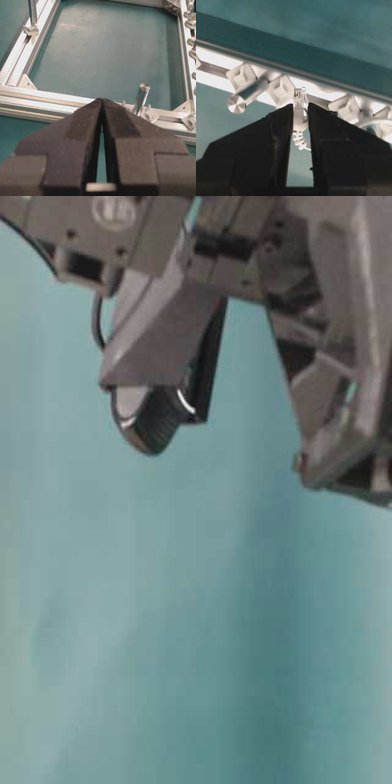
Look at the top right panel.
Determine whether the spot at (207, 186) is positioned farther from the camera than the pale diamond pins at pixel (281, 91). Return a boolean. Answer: false
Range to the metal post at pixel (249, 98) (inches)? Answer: 7 in
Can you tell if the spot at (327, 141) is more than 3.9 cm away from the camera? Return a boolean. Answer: true
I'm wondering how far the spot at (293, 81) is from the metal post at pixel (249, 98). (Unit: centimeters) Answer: 5 cm
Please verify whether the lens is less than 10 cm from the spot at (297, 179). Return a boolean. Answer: false
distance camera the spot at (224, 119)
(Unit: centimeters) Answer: 26 cm
